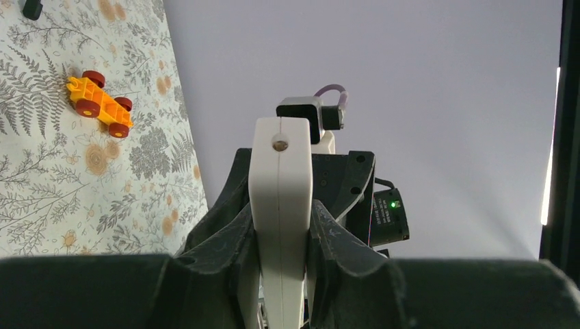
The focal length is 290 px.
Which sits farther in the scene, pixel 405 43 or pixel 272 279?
pixel 405 43

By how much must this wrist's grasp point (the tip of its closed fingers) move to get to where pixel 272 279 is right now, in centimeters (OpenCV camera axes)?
(-0.6, 2.9, -2.4)

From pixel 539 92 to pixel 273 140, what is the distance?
0.91 metres

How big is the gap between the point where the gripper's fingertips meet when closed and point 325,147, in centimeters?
14.1

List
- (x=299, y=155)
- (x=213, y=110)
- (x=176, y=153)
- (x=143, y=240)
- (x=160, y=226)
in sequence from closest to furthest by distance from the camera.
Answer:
(x=299, y=155), (x=143, y=240), (x=160, y=226), (x=176, y=153), (x=213, y=110)

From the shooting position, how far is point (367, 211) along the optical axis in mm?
229

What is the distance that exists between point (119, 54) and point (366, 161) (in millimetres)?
493

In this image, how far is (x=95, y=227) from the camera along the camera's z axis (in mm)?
404

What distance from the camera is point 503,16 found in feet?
2.28

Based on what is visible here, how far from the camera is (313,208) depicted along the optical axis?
129 millimetres

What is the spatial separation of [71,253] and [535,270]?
0.47 metres

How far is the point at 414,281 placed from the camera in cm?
3.4

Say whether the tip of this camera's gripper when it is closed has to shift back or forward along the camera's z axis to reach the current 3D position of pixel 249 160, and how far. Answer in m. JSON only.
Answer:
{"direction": "forward", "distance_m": 0.116}

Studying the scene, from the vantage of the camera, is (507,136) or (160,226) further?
(507,136)

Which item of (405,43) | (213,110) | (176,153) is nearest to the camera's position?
(176,153)

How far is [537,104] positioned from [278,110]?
792mm

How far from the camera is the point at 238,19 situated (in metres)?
0.74

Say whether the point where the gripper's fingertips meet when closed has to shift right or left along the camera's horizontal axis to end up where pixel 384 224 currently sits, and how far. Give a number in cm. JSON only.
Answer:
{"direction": "right", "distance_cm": 9.6}

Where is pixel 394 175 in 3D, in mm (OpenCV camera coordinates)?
(287, 22, 813)

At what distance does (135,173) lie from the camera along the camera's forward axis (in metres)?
0.51

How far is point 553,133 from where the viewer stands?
2.471 feet

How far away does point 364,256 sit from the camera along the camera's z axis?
0.08m

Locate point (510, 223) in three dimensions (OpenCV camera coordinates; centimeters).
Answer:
(62.2, 15.9, 82.6)

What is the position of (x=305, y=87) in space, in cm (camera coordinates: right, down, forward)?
(3.6, -20.9, 76.8)

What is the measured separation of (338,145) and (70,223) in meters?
0.61

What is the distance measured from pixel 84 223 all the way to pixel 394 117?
2.294ft

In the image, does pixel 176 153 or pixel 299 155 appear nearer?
pixel 299 155
